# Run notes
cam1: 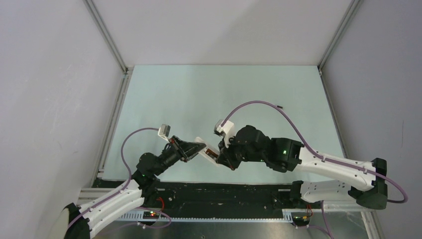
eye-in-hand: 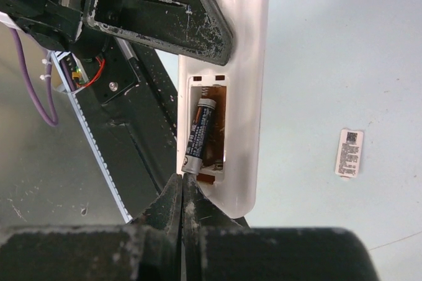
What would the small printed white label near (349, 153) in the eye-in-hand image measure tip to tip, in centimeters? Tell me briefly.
About 5.7 centimetres, I think.

